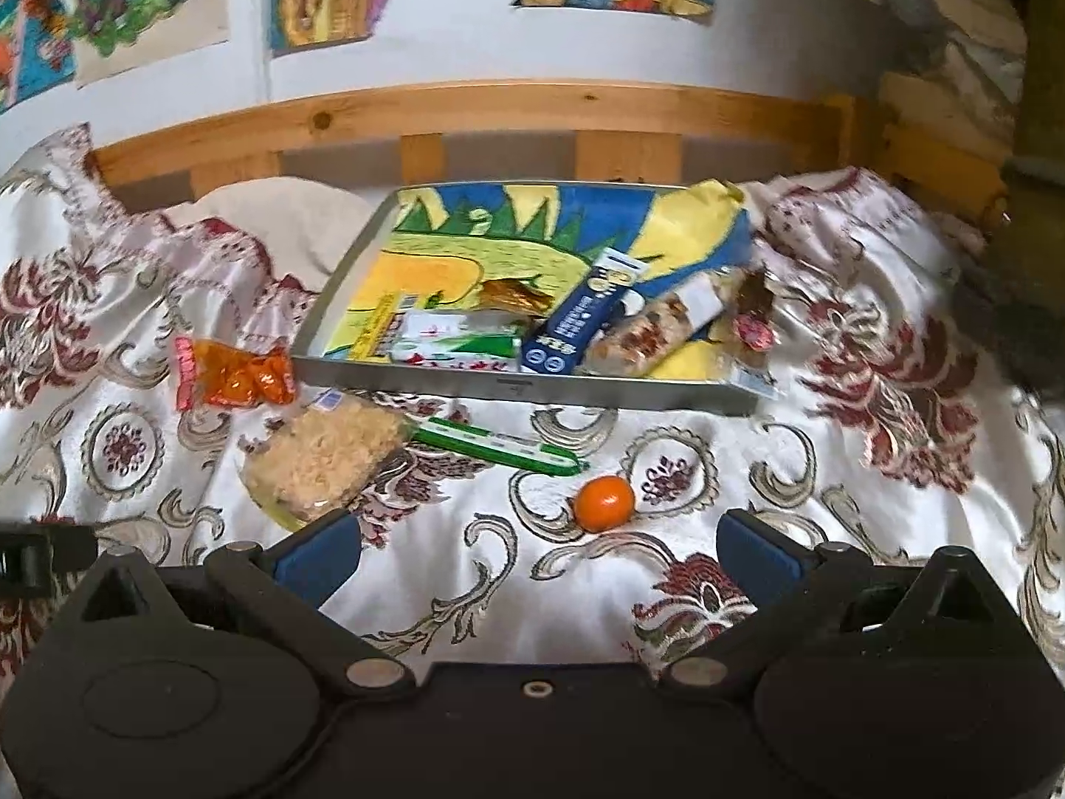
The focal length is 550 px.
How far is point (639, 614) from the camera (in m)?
0.224
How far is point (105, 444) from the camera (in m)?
0.302
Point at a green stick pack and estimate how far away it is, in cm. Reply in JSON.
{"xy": [496, 444], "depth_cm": 34.6}
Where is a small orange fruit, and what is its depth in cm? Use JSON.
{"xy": [604, 502], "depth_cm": 28.7}
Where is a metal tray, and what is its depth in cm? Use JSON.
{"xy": [518, 384], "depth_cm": 37.1}
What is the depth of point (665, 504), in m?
0.298
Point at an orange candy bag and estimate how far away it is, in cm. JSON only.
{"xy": [234, 374], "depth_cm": 39.0}
